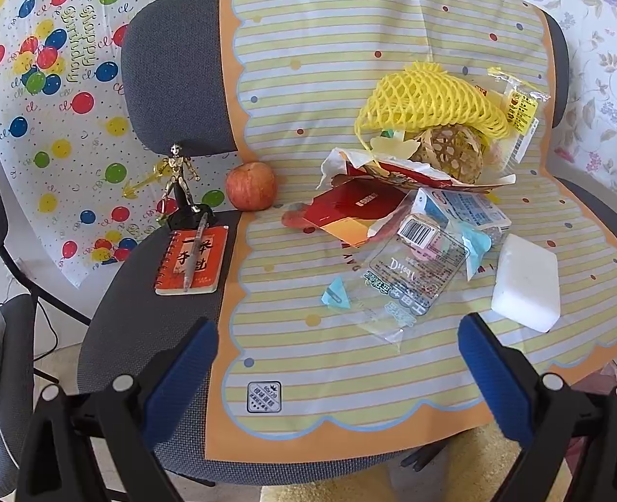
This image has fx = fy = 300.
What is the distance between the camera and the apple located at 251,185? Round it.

~40 cm

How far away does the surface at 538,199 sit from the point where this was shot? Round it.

~39 cm

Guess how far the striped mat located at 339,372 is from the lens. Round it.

~24 cm

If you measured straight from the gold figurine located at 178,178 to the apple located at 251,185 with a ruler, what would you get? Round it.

~11 cm

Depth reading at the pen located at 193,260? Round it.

~33 cm

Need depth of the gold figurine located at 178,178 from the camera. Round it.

~39 cm

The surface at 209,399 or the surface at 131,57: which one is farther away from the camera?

the surface at 131,57

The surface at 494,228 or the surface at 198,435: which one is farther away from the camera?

the surface at 494,228

